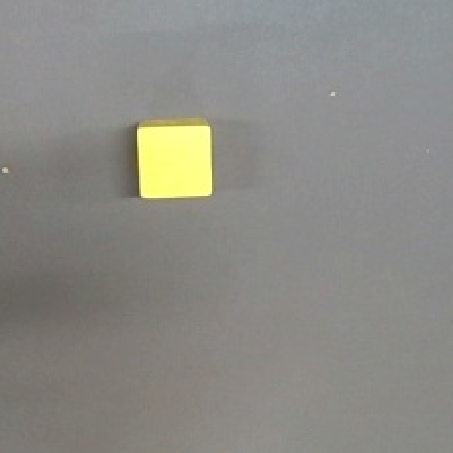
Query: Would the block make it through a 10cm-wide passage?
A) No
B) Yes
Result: B) Yes
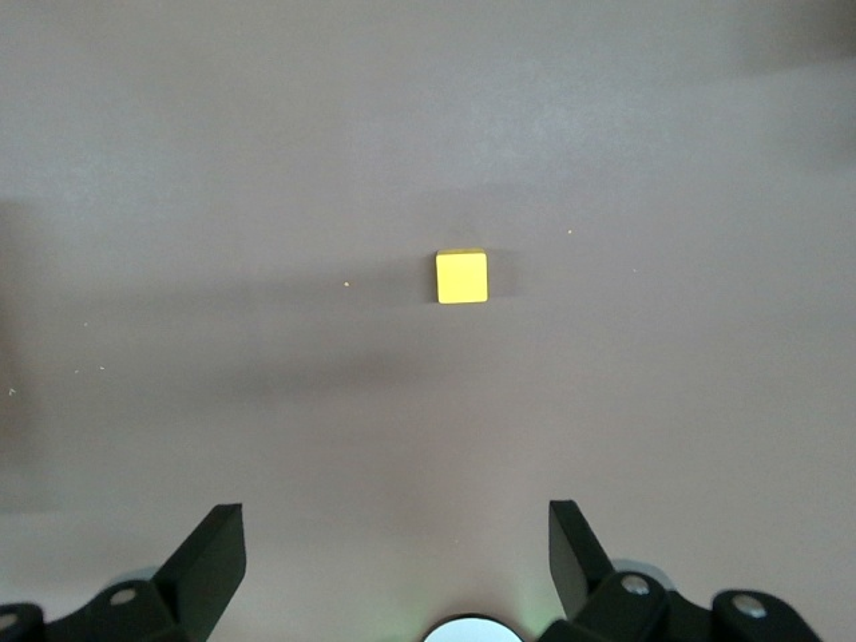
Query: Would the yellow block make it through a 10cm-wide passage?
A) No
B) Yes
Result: B) Yes
